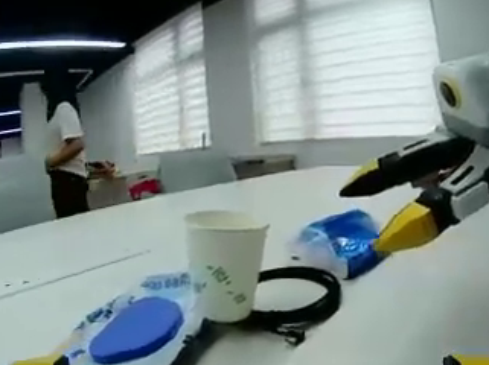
Hauling the paper cup over to the blue plastic packet located at <335, 244>, which side of the paper cup is the trailing side, right or left? -> left
Suppose the image is mirrored so that its left and right trade places. Is the blue plastic packet located at <335, 244> then on the right or left side? -> left
